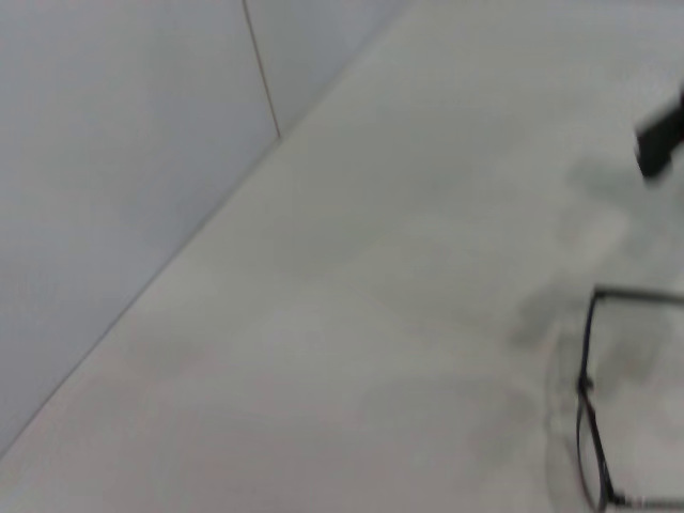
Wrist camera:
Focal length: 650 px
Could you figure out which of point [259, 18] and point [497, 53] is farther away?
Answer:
Point [497, 53].
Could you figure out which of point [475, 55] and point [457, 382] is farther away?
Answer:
Point [475, 55].
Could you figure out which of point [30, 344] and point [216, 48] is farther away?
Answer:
Point [216, 48].
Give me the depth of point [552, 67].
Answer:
~67.8cm.
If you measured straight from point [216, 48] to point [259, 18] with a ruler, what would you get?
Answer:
~5.9cm.
